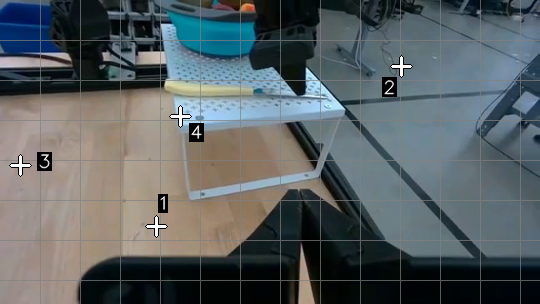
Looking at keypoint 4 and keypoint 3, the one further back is keypoint 3.
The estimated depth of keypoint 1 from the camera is 14.0 inches.
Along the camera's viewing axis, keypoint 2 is 127.3 inches out.
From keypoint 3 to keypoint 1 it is 9.3 inches.
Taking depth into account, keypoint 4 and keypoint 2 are 138.1 inches apart.
